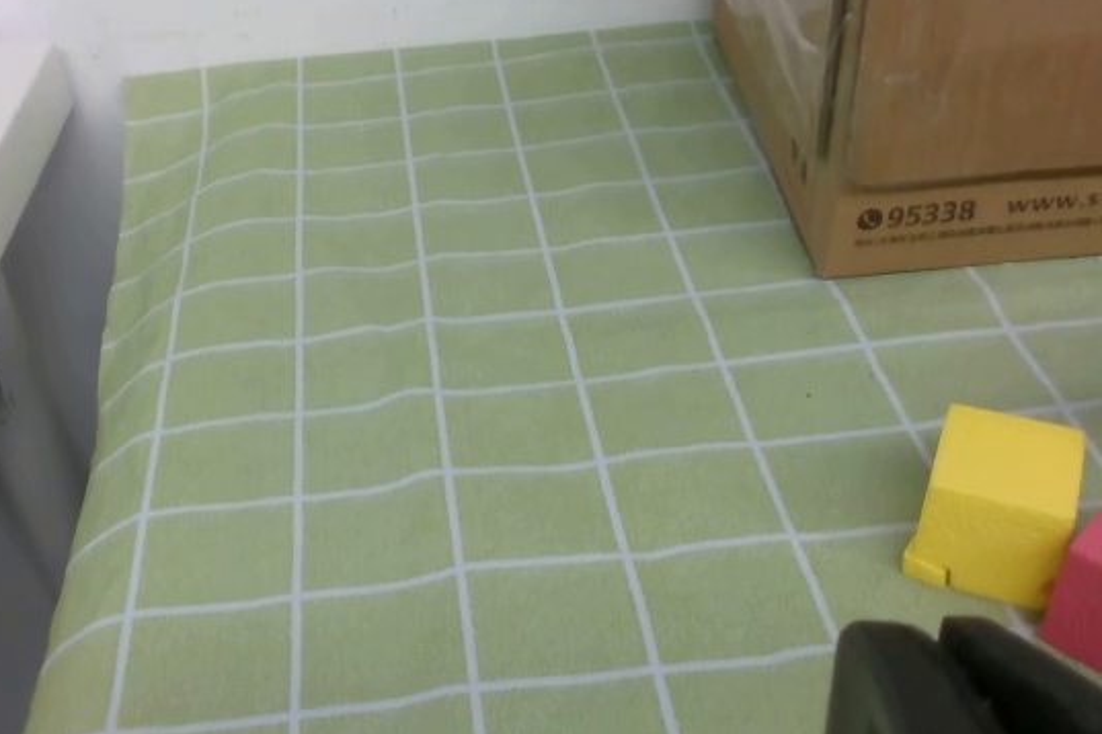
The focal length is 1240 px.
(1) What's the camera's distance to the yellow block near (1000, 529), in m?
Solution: Somewhere near 0.321m.
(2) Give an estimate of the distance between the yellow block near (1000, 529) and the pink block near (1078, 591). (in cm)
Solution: 2.3cm or so.
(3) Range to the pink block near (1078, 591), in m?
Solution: The camera is 0.308m from the pink block near (1078, 591).
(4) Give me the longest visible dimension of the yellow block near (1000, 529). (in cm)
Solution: 4.9cm.
